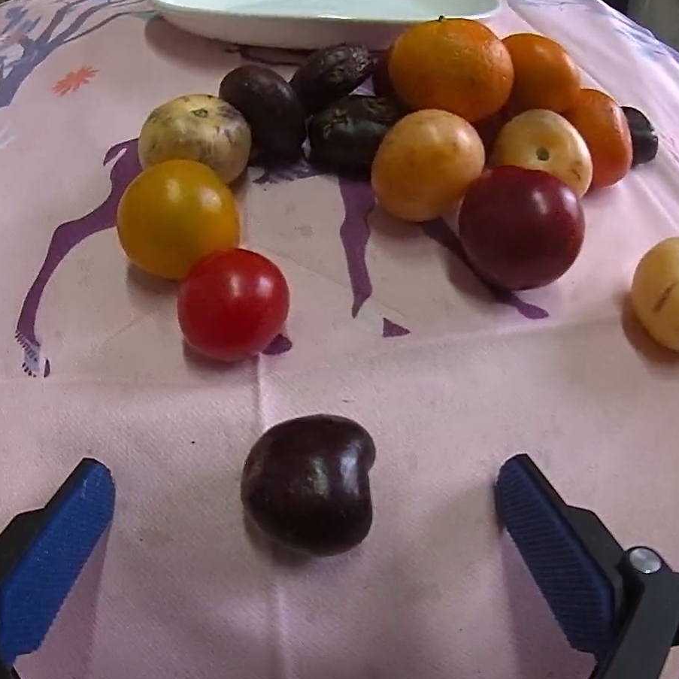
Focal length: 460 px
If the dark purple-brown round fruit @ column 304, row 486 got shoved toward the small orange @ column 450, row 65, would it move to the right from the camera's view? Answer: yes
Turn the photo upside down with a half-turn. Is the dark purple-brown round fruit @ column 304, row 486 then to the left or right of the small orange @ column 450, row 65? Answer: right
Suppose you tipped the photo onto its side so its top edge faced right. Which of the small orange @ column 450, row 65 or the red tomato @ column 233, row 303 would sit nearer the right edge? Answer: the small orange
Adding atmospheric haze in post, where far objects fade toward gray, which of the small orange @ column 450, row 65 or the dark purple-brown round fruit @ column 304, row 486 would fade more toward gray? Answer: the small orange
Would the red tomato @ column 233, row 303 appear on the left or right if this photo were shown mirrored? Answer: right
